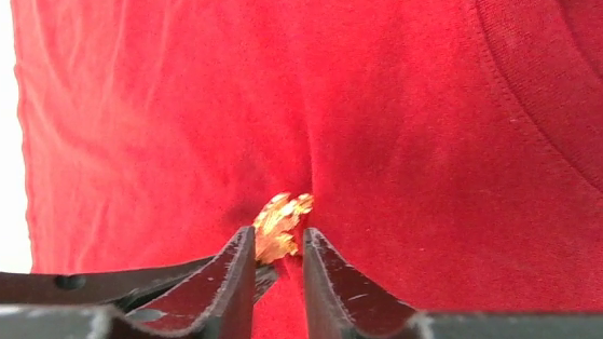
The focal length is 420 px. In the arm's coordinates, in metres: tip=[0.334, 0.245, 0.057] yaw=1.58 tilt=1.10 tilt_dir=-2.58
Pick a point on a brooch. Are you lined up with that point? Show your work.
Brooch: pixel (282, 224)
Going straight down, the gripper lands at: (341, 228)
Offset right in the picture ≈ -0.015 m
Offset up in the picture ≈ 0.002 m
Picture right, in the arm's axes = (cos(yaw), sin(yaw)) = (cos(1.58), sin(1.58)) = (-0.009, 1.000)
Picture up, in the arm's axes = (-sin(yaw), cos(yaw)) = (-1.000, -0.009)
Move = offset right × picture right + offset up × picture up = -0.015 × (-0.009, 1.000) + 0.002 × (-1.000, -0.009) = (-0.002, -0.015) m
Target = tip + move = (0.334, 0.245) + (-0.002, -0.015) = (0.332, 0.230) m
Length of the move = √((-0.002)² + (-0.015)²) = 0.015 m
Lined up (within 0.02 m)? 0.015 < 0.02, so yes
